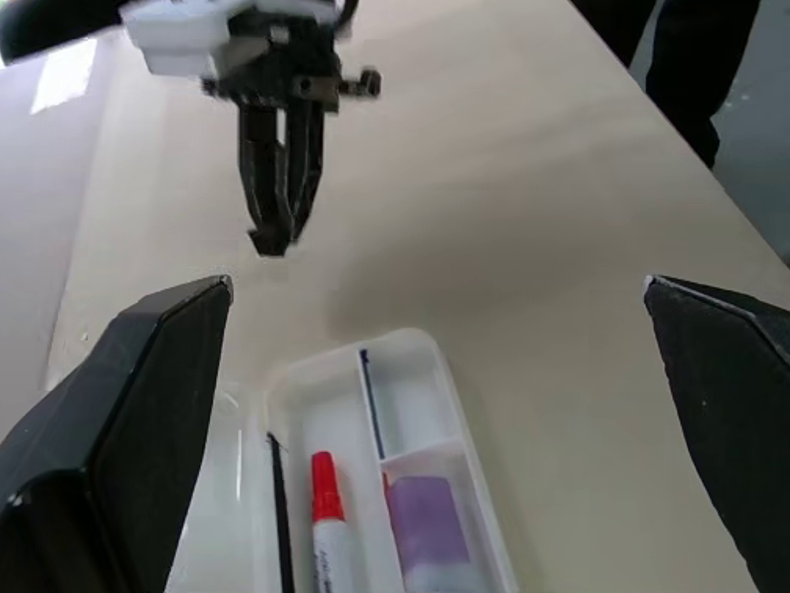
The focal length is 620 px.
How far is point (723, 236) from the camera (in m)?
0.297
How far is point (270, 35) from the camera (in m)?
0.252
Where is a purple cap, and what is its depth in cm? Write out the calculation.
Pixel: (422, 504)
Edges: (416, 477), (436, 564)
Size in pixels = √((436 - 416)² + (564 - 477)²) = 89 px
Real size ≈ 3.3 cm
Depth = focal length · real size / size in pixels = 620 · 3.3 / 89 = 23.0 cm
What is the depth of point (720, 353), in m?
0.081
